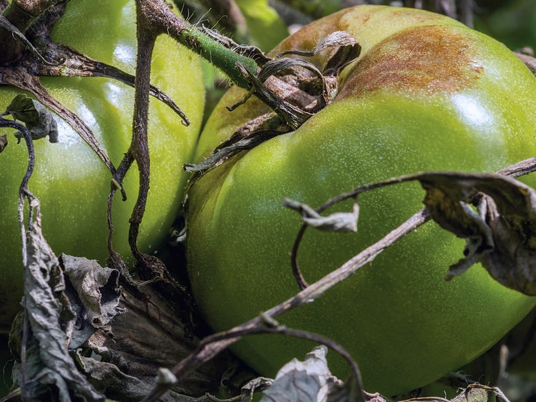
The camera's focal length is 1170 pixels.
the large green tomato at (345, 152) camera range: 22.3 centimetres
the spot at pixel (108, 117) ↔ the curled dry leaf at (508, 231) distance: 8.7 centimetres
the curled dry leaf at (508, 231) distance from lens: 20.7 centimetres
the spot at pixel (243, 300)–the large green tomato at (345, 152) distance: 3.7 centimetres
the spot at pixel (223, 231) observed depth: 23.3 centimetres
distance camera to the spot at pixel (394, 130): 22.2 centimetres
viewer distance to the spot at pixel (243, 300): 23.3 centimetres
